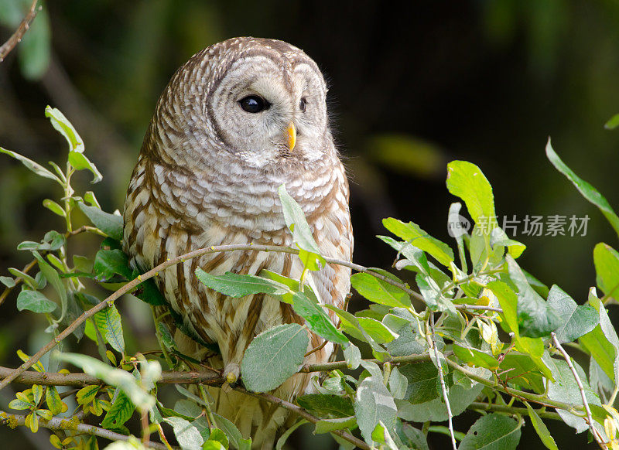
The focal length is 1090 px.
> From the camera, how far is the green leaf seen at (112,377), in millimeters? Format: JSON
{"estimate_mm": 709}
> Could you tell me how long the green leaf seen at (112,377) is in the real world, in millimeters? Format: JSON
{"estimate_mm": 70}
